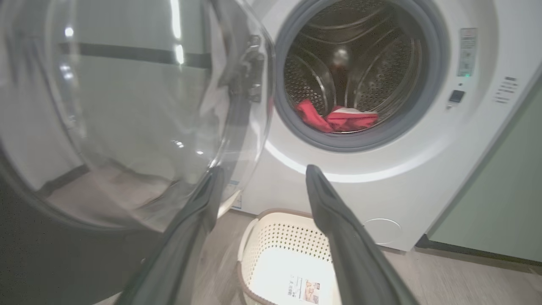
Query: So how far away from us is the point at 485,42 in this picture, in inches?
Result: 13.5 inches
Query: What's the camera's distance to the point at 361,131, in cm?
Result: 53.0 centimetres
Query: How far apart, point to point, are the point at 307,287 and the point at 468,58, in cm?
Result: 62.6 centimetres
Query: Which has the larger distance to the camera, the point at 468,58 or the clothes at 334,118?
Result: The clothes at 334,118
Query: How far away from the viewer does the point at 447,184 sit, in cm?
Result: 48.6 centimetres
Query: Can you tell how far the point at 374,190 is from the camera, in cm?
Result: 54.4 centimetres
